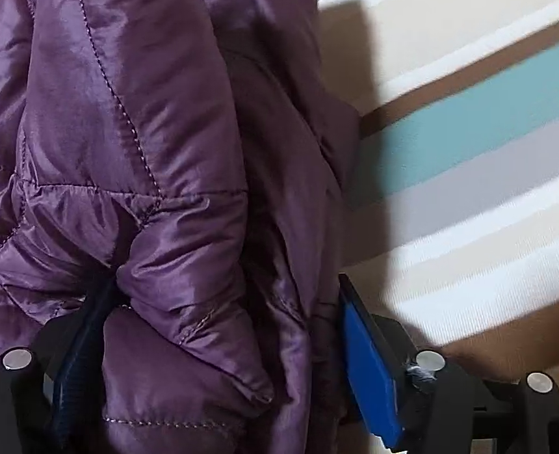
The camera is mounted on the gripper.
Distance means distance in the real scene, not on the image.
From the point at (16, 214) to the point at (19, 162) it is 1.4 cm.
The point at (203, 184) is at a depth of 8.2 cm.
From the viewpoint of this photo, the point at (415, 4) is 13.3 cm away.
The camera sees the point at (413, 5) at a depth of 13.4 cm.
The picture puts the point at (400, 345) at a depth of 8.9 cm.
